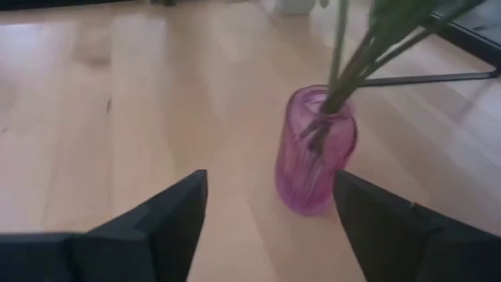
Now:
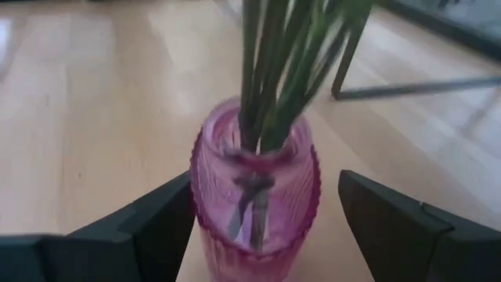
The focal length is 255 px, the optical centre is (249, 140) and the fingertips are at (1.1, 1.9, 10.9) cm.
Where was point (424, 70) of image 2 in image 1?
[422, 66]
